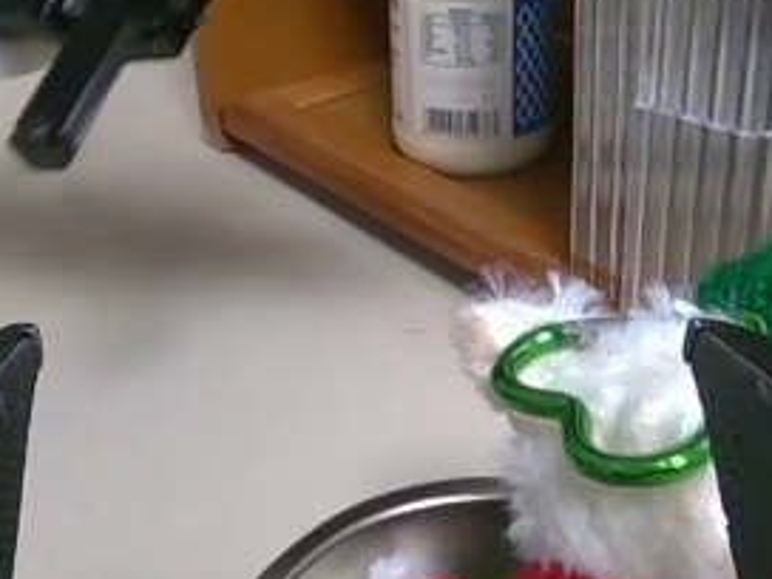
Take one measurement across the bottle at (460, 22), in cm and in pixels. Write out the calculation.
True size ≈ 5.2 cm
Opposite edges: (393, 22), (552, 22)
Size in pixels = 552 - 393 = 159 px
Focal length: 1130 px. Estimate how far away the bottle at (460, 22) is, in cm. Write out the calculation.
Distance from the camera = focal length × true size / size in pixels = 1130 × 5.2 / 159 = 37.0 cm
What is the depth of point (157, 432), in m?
0.318
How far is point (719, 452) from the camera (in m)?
0.106
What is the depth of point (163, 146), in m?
0.494
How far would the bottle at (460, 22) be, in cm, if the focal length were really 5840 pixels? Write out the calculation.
Distance from the camera = focal length × true size / size in pixels = 5840 × 5.2 / 159 = 191.0 cm
